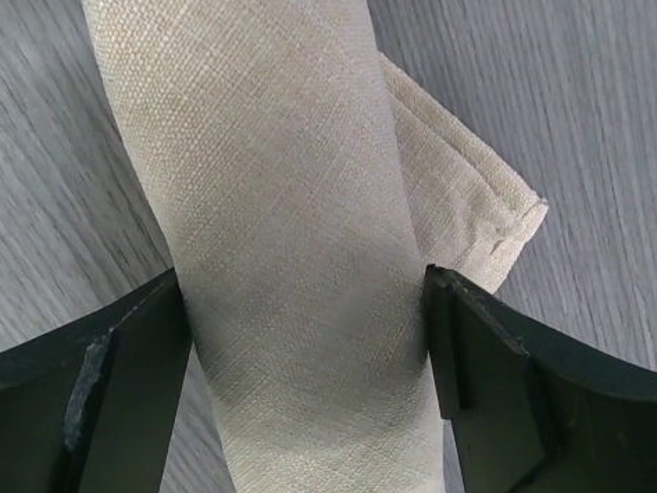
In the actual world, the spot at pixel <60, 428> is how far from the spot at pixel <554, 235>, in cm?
~15.3cm

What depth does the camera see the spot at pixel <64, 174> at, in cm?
~13.3cm

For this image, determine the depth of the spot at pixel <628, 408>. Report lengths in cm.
~5.5cm

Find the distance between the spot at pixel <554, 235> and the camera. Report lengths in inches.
~7.0in

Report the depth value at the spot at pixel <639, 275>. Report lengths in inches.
~7.6in

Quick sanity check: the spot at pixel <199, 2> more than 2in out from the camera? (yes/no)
yes

